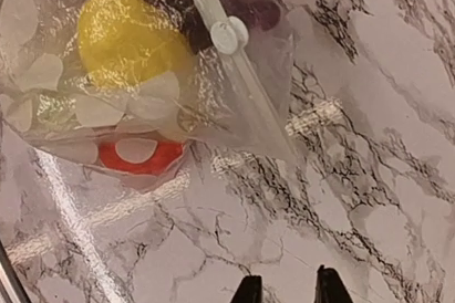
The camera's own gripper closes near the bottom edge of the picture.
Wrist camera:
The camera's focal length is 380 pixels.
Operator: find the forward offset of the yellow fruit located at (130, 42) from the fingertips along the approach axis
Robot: 11.3 centimeters
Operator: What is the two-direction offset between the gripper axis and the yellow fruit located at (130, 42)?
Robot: left by 7.5 centimeters, up by 3.4 centimeters
